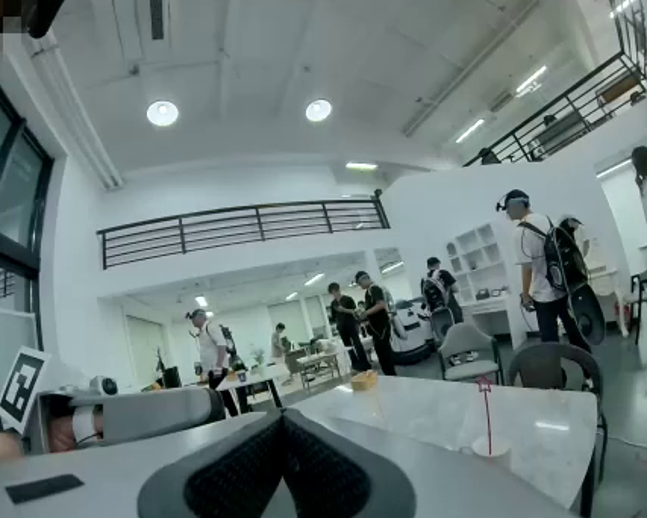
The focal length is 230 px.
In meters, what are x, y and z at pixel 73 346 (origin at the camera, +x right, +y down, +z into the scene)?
(-3.192, 1.002, 1.748)

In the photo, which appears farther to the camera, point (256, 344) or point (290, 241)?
point (256, 344)

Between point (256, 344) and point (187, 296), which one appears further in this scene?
point (256, 344)

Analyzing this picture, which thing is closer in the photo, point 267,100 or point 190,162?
point 190,162

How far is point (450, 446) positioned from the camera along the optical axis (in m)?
0.465

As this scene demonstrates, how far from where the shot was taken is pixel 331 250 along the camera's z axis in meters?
4.648

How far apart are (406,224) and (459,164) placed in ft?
18.001

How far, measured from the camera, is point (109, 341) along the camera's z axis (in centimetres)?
268.4

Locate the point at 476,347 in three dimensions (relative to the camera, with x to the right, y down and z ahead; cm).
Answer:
(140.0, 73.4, 181.2)

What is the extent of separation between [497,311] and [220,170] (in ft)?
18.625

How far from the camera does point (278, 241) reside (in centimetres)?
425.8

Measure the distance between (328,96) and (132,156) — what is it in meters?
4.606

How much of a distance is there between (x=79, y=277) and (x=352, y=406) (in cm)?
402.3

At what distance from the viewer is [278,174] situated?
199.56 inches

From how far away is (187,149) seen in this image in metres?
4.168

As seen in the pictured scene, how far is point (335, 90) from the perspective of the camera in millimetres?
5078

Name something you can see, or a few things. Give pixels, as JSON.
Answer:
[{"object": "cup", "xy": [490, 447]}]

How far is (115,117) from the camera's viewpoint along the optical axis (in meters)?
3.003
